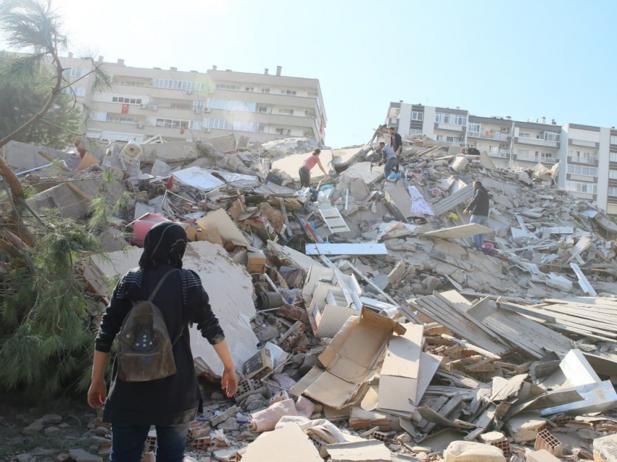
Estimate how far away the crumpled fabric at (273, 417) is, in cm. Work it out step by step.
Edge pixels: (250, 429), (295, 406)
Real size ≈ 37.2 cm
Size in the image = sqrt((295 - 250)^2 + (429 - 406)^2) = 51 px
Focal length ≈ 470 px
Depth = focal length * real size / size in the image = 470 * 37.2 / 51 = 342.8 cm
